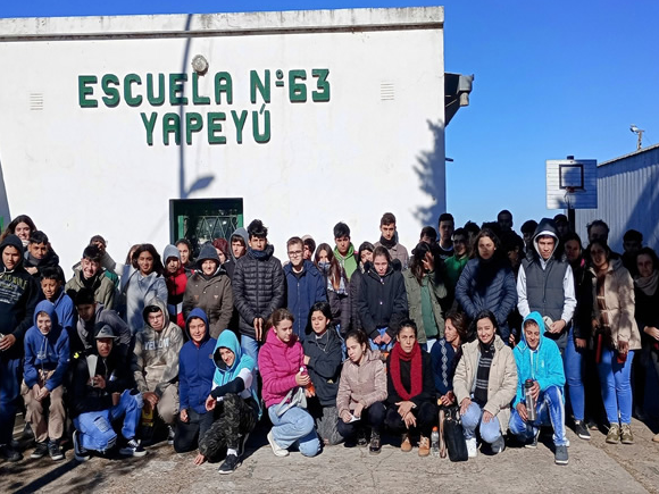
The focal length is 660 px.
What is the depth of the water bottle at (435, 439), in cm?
585.5
